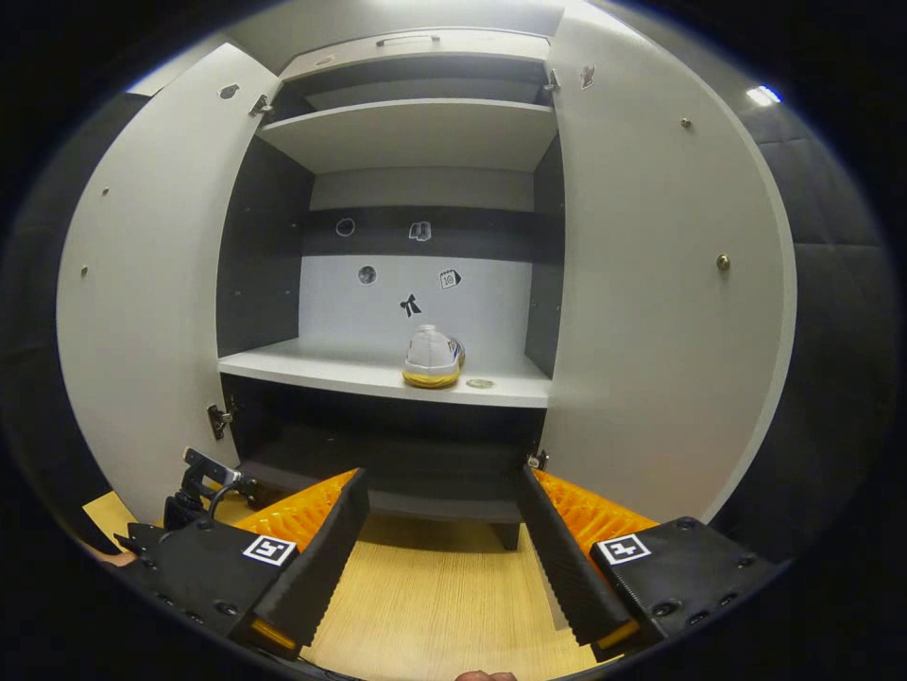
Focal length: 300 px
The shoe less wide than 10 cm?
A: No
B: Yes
B
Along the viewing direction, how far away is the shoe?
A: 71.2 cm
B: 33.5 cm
B
